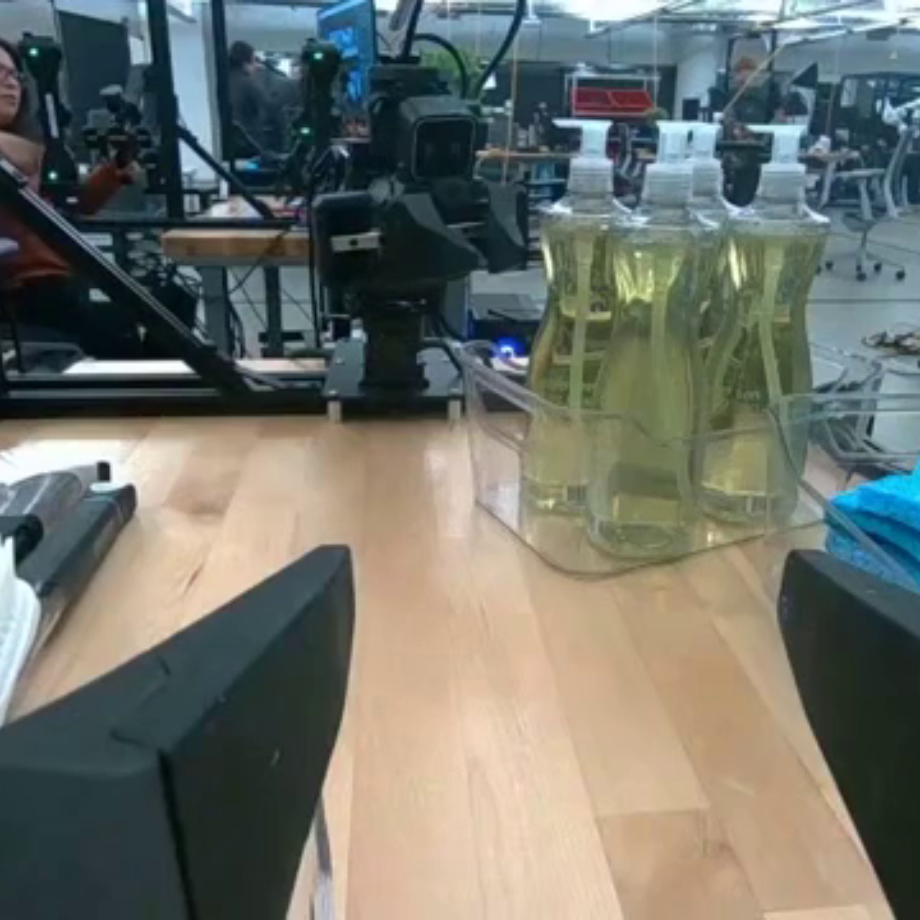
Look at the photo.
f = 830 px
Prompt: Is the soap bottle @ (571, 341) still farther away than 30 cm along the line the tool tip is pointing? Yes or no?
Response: Yes

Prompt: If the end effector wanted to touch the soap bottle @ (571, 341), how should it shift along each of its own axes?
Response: You'd move 3.7 cm right, 5.0 cm down and 39.2 cm forward.

